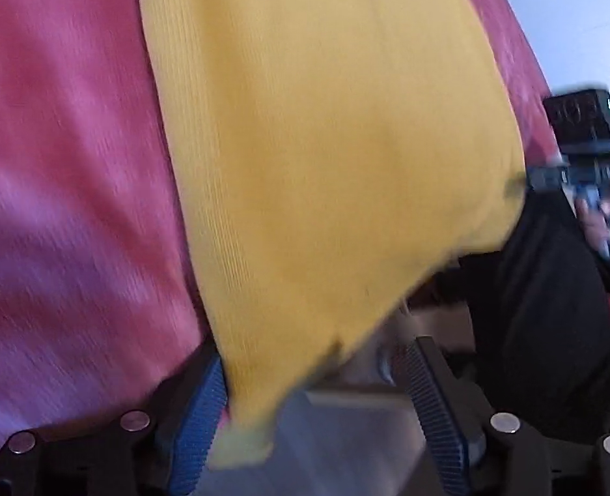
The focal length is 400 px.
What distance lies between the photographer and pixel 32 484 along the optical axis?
0.051 meters

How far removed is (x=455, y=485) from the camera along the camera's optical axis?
0.223ft

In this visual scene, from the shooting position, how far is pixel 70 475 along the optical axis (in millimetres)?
59

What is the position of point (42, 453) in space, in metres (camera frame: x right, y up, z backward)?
(-0.054, -0.042, -0.061)

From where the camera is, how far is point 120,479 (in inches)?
2.25

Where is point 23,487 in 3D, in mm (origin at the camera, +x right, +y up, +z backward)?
(-51, -44, -49)

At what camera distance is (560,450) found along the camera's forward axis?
6.5cm

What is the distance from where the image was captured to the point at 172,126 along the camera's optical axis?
105mm

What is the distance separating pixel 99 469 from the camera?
0.191 ft

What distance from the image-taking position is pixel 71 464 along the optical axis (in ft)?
0.202

